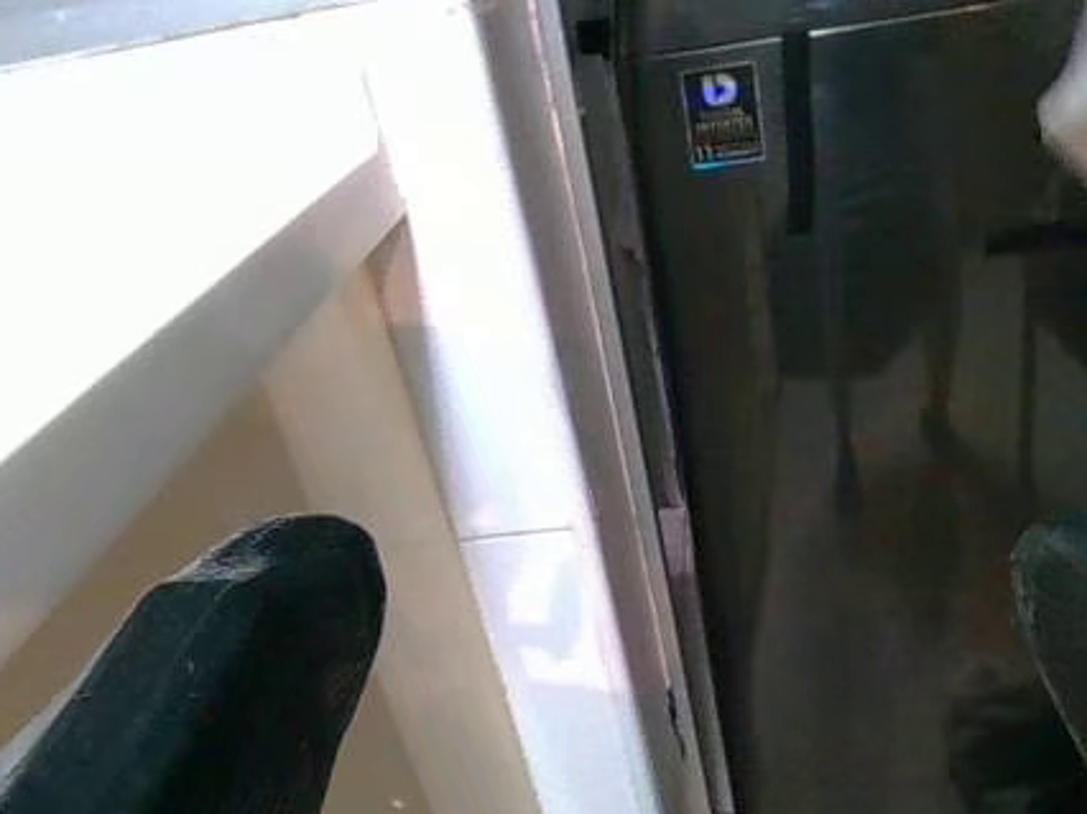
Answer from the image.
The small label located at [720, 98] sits 0.639 m from the camera.
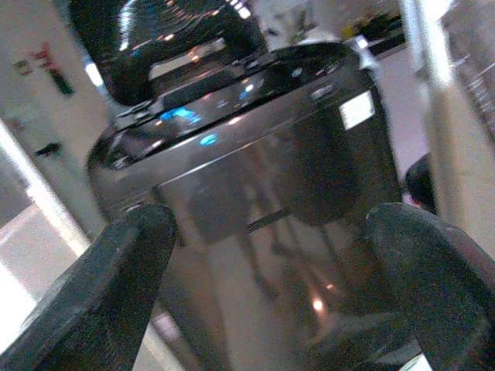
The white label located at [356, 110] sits 0.584 m from the camera.
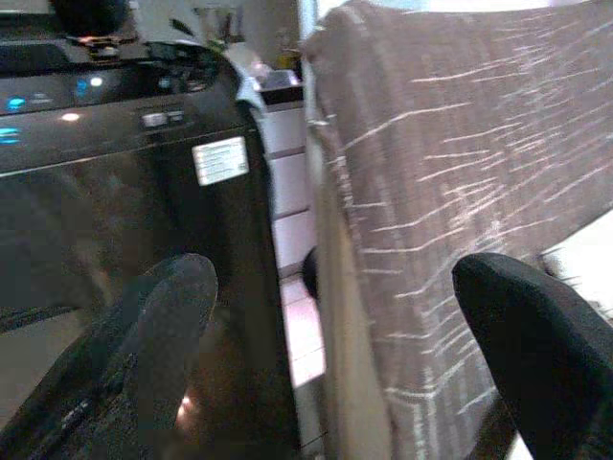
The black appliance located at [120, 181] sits 0.408 m from the camera.
